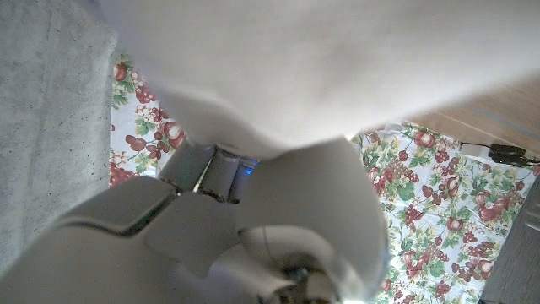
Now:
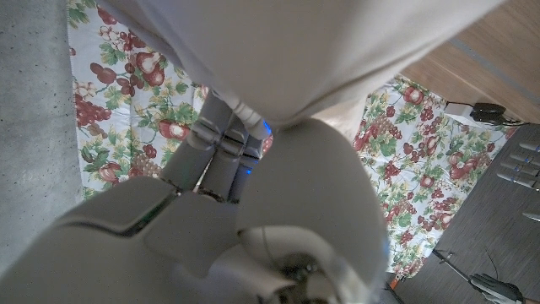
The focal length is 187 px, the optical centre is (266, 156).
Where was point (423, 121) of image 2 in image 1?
[438, 163]
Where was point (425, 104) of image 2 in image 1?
[438, 146]
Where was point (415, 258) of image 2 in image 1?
out of view
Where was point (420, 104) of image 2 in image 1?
[433, 146]
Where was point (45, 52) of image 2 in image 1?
[90, 131]
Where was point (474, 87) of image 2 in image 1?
[486, 132]
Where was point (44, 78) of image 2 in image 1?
[87, 151]
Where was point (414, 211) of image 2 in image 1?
[446, 258]
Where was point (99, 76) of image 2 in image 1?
[132, 145]
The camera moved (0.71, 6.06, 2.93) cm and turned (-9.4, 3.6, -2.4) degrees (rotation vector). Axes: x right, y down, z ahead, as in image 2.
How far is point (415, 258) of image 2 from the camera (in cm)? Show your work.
Same point in image 1: out of view, so can't triangulate
Estimated depth ≈ 103.2 cm
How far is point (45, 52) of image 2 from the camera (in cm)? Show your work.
Same point in image 1: (90, 131)
Lens distortion: small, but non-square pixels can throw off triangulation
Estimated depth ≈ 46.5 cm
